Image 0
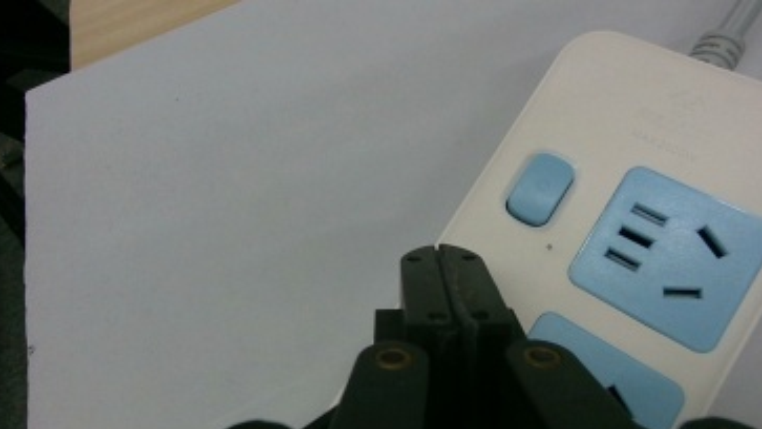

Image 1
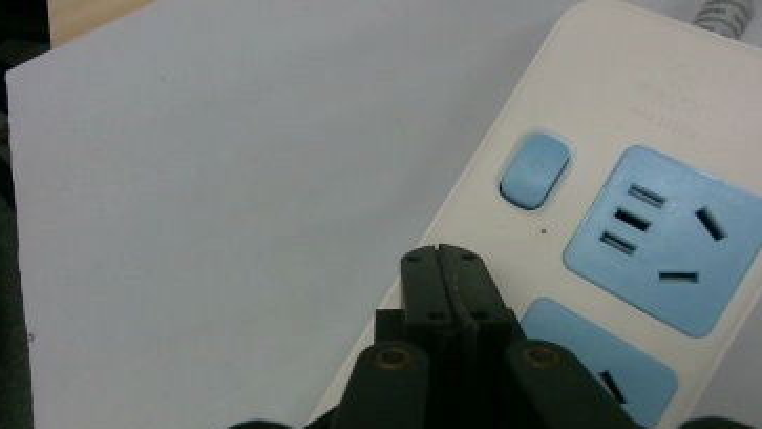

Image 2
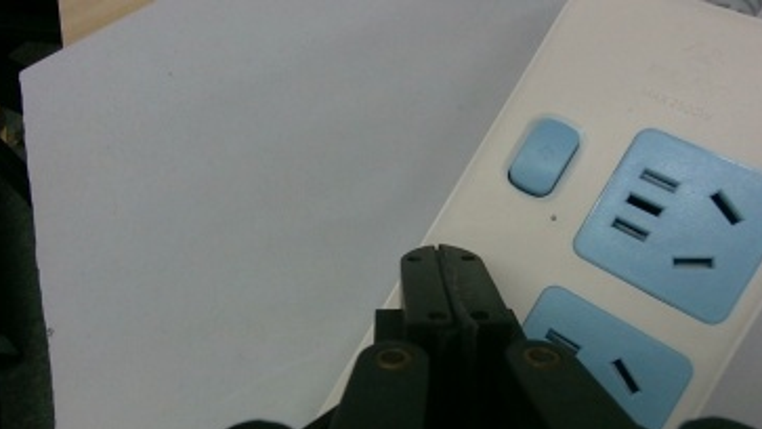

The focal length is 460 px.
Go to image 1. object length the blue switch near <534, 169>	1.9 cm
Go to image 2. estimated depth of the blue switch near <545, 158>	10.7 cm
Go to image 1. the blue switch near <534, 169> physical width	1.3 cm
